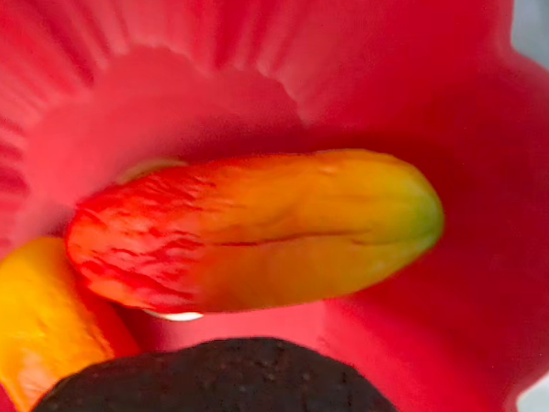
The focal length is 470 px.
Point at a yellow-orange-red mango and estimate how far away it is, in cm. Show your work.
Location: (284, 228)
Edge pixels: (68, 254), (442, 211)
Apparent span = √((442 − 68)² + (254 − 211)²) = 376 px
Actual span ≈ 11.8 cm
Depth = focal length × actual span ÷ apparent span = 470 × 11.8 ÷ 376 = 14.8 cm
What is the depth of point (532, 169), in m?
0.126
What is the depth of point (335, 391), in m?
0.076
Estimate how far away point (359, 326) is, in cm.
17.6
